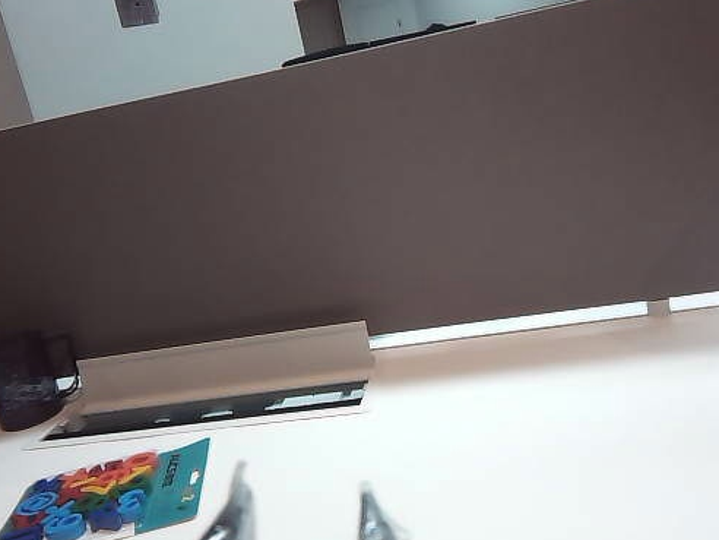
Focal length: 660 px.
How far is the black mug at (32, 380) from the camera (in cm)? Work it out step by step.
Physical span ~ 10.6 cm
Opposite edges: (17, 336), (45, 419)
Span in the image = sqrt((45 - 17)**2 + (419 - 336)**2) = 88 px
Distance = focal length * physical span / span in the image = 660 * 10.6 / 88 = 79.5 cm
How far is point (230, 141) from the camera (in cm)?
74.3
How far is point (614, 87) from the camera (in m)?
0.669
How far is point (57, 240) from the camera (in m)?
0.810
